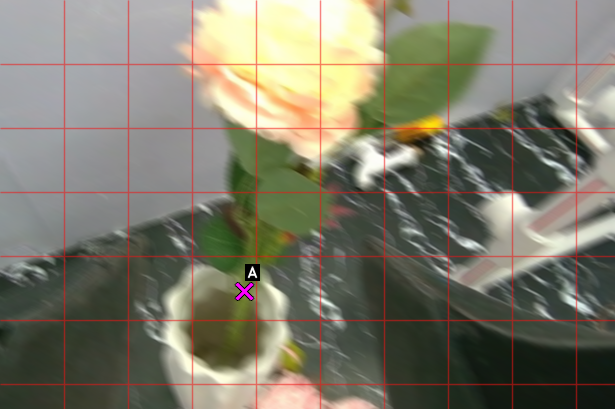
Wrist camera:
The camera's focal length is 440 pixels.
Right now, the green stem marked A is 4.2 inches from the gripper tips.
